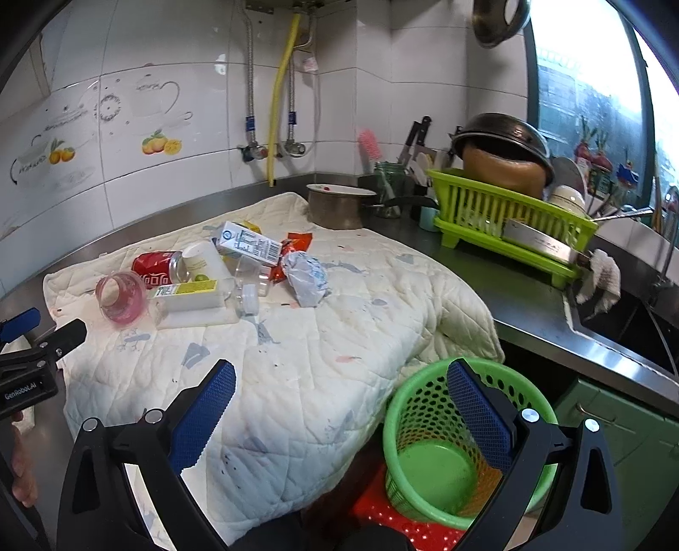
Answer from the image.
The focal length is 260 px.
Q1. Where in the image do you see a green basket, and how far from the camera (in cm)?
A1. (425, 407), 39.0 cm

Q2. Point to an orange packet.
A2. (297, 243)

